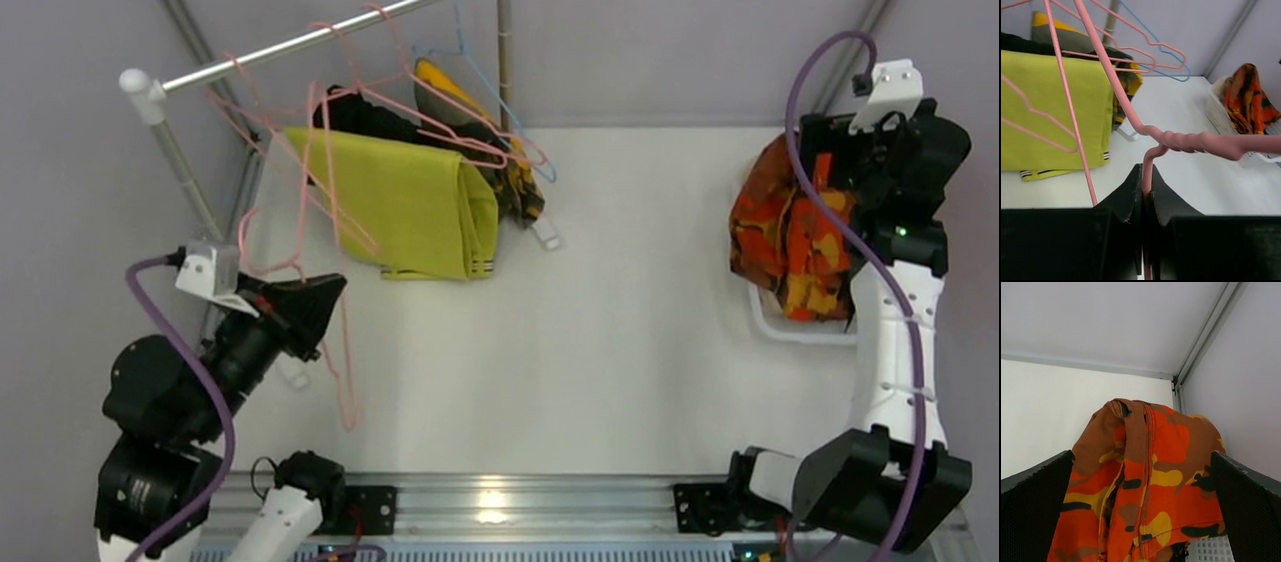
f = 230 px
What is the fingertip distance to the cloth at (1145, 498) in mm? Format: JSON
=> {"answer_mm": 173}
